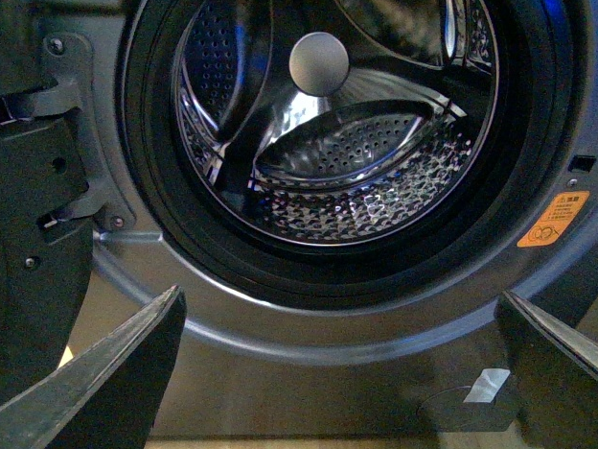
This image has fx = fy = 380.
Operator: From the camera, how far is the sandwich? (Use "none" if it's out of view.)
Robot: none
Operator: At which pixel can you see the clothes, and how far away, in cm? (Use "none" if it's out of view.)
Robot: none
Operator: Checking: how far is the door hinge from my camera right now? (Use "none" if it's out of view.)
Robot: 30.7 cm.
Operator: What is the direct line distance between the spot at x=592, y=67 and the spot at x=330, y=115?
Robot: 52.8 cm.
